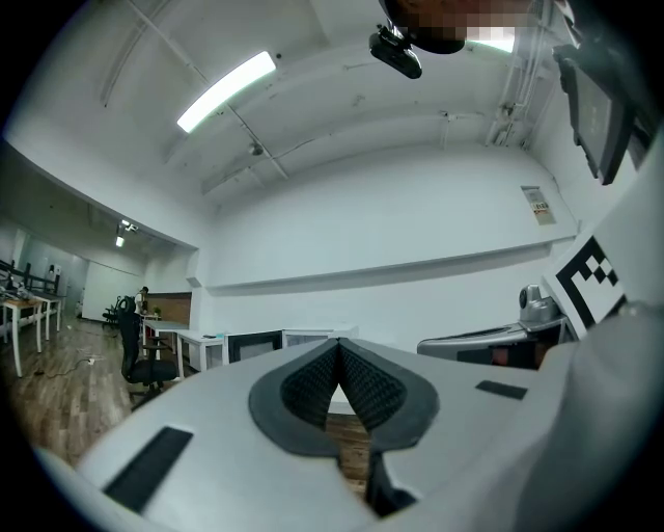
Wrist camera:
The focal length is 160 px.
> Give the depth of the spot at pixel [260, 309] relative to the camera. Use m.
around 1.83 m
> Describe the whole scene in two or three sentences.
This is a wide fisheye view of a white-walled room with exposed pipes and a bright strip light on the ceiling. A pale gripper with dark textured jaws fills the foreground, with a black and white patterned marker to the right. On the left, white tables and a black office chair stand on a wood-look floor, with a person farther back.
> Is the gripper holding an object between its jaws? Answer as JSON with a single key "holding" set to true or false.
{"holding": false}
> Estimate the distance from the camera to the point at [256, 346]. Use m.
around 0.69 m
> I'm trying to tell which is farther from the camera, the spot at pixel [307, 181] or the spot at pixel [463, 273].
the spot at pixel [307, 181]
> Could you estimate how far the spot at pixel [346, 370] is from the camera in m?
around 0.09 m
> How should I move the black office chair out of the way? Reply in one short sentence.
Hold it by the backrest and roll it slowly across the floor, keeping clear of the cable lying nearby.
